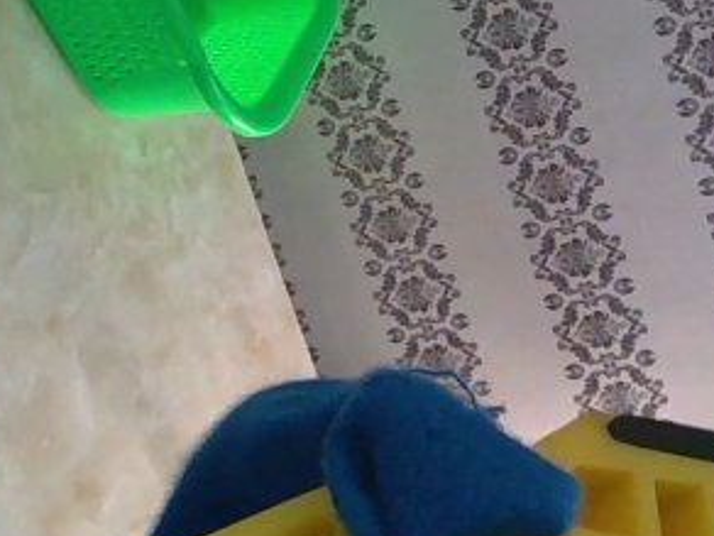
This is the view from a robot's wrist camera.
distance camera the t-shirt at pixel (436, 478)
about 7.8 cm
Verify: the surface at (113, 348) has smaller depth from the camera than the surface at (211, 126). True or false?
true
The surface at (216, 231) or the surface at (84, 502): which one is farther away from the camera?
the surface at (216, 231)
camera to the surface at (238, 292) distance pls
about 66.6 cm
